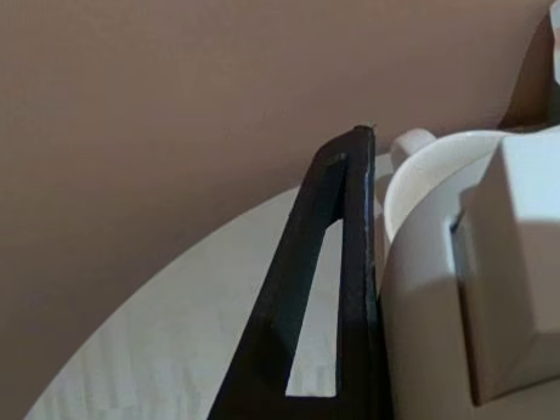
> What distance separates the point at x=168, y=248 from the camera in mm?
551 mm
> Assess if the point at x=210, y=217 is at a larger distance from the camera than the point at x=197, y=399. Reply YES or NO.
YES
> Estimate the true distance between the point at x=210, y=217 and the point at x=197, y=399. [mm]
142 mm
> For this image, determine the depth of the point at x=238, y=129. [mm]
476 mm
> Please report the distance between the lens and the point at x=63, y=192. [mm]
488 mm
